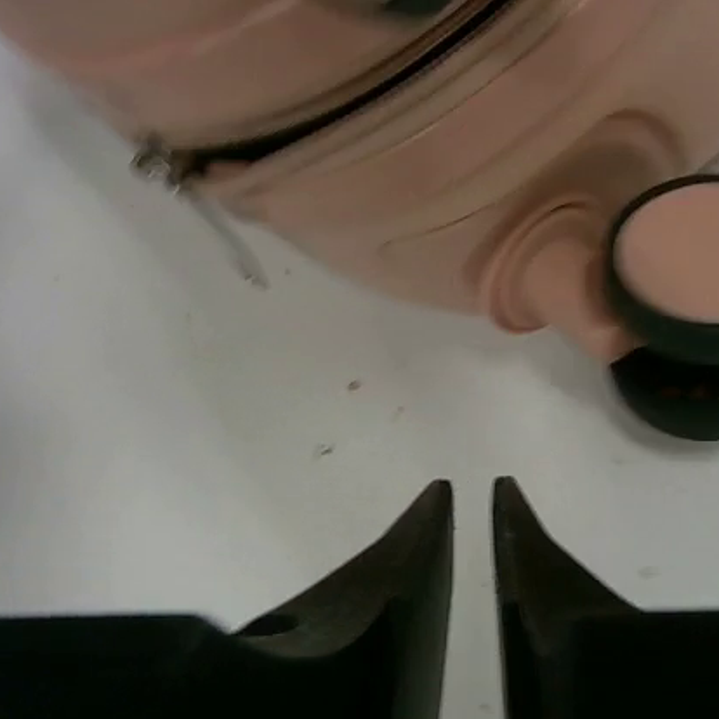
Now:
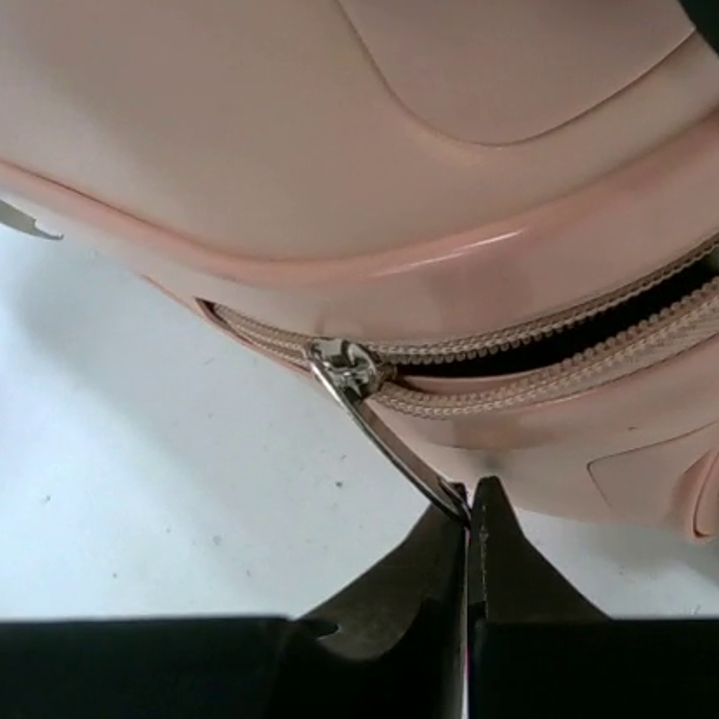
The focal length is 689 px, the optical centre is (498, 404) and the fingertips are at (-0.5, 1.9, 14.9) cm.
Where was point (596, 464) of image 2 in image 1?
[385, 248]
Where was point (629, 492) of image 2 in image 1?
[430, 281]
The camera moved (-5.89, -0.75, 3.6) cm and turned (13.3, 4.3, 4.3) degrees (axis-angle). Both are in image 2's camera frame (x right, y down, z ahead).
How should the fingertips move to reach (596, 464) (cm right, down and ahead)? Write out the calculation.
In image 1: (385, 248)
Lens distortion: small
Corrected for the turn = (385, 248) rotated by (-13.3, -4.3, -4.3) degrees = (329, 420)
Parallax in x = 329 − 596 = -267 px
Pixels from centre = 329 − 498 = -169 px
Depth = (focal length × move right − pixels from centre × move ahead) ÷ parallax = (689 × (-5.89) − (-169) × 3.6) ÷ (-267) = (-4058.21 − (-608.4)) ÷ (-267) = -3449.81 ÷ (-267) = 12.9 cm
Right of the camera = (x − centre x) × depth ÷ focal length = (596 − 498) × 12.9 ÷ 689 = 1.8 cm
Down from the camera = (y − centre y) × depth ÷ focal length = (464 − 404) × 12.9 ÷ 689 = 1.1 cm
From the fingertips = (right, down, depth) − fingertips = (1.8, 1.1, 12.9) − (-0.5, 1.9, 14.9) = (2.3, -0.8, -2.0) cm
Between the fingers? no
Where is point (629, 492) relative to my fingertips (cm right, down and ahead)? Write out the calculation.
In image 1: (430, 281)
Lens distortion: small
Corrected for the turn = (430, 281) rotated by (-13.3, -4.3, -4.3) degrees = (375, 449)
Parallax in x = 375 − 629 = -254 px
Pixels from centre = 375 − 498 = -123 px
Depth = (focal length × move right − pixels from centre × move ahead) ÷ parallax = (689 × (-5.89) − (-123) × 3.6) ÷ (-254) = (-4058.21 − (-442.8)) ÷ (-254) = -3615.41 ÷ (-254) = 14.2 cm
Right of the camera = (x − centre x) × depth ÷ focal length = (629 − 498) × 14.2 ÷ 689 = 2.7 cm
Down from the camera = (y − centre y) × depth ÷ focal length = (492 − 404) × 14.2 ÷ 689 = 1.8 cm
From the fingertips = (right, down, depth) − fingertips = (2.7, 1.8, 14.2) − (-0.5, 1.9, 14.9) = (3.2, -0.1, -0.7) cm
Between the fingers? maybe
